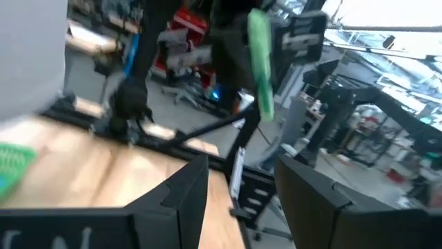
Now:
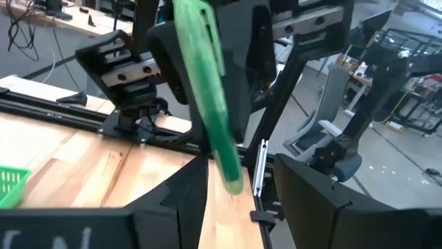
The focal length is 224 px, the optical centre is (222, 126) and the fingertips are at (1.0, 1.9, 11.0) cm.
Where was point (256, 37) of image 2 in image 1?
[275, 47]
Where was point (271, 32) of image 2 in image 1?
[281, 45]
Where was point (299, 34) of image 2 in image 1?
[294, 48]
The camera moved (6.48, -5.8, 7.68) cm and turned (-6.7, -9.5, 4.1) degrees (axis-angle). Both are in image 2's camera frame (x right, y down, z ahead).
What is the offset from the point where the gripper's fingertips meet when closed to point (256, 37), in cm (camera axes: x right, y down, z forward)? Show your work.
In image 1: (275, 47)
Lens distortion: small
With the camera's turn undone = (275, 47) rotated by (6.7, 9.5, -4.1) degrees = (313, 5)
Disparity in x = 313 - 256 = 57 px
Pixels from centre = 313 - 222 = 91 px
Depth = (focal length · move right - pixels from centre · move ahead) / disparity = (224 · 6.48 - 91 · 7.68) / 57 = (1451.52 - 698.88) / 57 = 752.64 / 57 = 13.2 cm
Right of the camera = (x - centre x) · depth / focal length = (256 - 222) · 13.2 / 224 = 2.0 cm
Down from the camera = (y - centre y) · depth / focal length = (37 - 126) · 13.2 / 224 = -5.2 cm
Offset = (right, down, depth) - fingertips = (2.0, -5.2, 13.2) - (1.0, 1.9, 11.0) = (1.0, -7.1, 2.2) cm
Between the fingers? no
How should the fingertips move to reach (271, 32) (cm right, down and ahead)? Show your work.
In image 1: (281, 45)
Lens distortion: small
With the camera's turn undone = (281, 45) rotated by (6.7, 9.5, -4.1) degrees = (320, 2)
Disparity in x = 320 - 271 = 49 px
Pixels from centre = 320 - 222 = 98 px
Depth = (focal length · move right - pixels from centre · move ahead) / disparity = (224 · 6.48 - 98 · 7.68) / 49 = (1451.52 - 752.64) / 49 = 698.88 / 49 = 14.3 cm
Right of the camera = (x - centre x) · depth / focal length = (271 - 222) · 14.3 / 224 = 3.1 cm
Down from the camera = (y - centre y) · depth / focal length = (32 - 126) · 14.3 / 224 = -6.0 cm
Offset = (right, down, depth) - fingertips = (3.1, -6.0, 14.3) - (1.0, 1.9, 11.0) = (2.1, -7.9, 3.3) cm
Between the fingers? no
